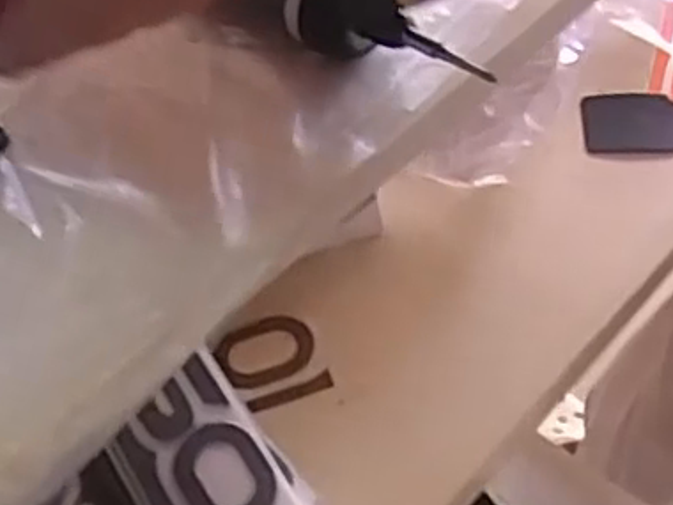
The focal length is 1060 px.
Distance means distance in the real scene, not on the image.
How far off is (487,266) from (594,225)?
9.7cm

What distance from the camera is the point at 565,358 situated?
0.702 meters

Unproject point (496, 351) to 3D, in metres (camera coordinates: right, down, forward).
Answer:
(0.106, 0.065, 0.711)

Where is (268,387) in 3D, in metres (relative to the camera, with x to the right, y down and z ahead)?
(-0.044, 0.086, 0.701)

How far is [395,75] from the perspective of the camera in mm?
347

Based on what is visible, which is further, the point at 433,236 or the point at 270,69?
the point at 433,236

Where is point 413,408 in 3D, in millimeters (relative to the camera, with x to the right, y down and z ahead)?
(50, 100, 702)

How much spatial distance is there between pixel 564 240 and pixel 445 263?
3.94 inches

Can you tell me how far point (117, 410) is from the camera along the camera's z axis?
285 millimetres

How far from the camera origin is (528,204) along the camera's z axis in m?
0.788

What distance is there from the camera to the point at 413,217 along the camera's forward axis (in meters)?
0.764

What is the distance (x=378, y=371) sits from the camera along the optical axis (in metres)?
0.709

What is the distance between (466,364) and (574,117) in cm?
25.1

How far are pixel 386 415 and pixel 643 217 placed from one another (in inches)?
10.12

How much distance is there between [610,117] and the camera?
818 mm

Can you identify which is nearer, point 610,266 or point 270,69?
point 270,69

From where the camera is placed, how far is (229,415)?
650 mm

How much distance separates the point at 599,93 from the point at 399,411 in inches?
12.74

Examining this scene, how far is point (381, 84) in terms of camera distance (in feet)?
1.135

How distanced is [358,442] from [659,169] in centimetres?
32.0
